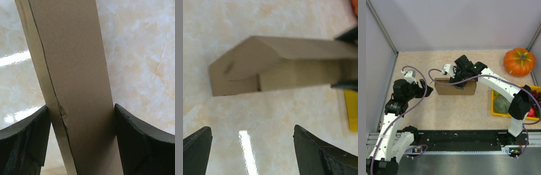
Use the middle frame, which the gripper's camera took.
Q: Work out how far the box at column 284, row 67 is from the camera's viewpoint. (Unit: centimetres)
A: 20.2
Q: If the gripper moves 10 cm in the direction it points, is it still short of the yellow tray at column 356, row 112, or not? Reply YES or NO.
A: YES.
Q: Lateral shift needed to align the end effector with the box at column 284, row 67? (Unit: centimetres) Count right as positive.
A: +3.7
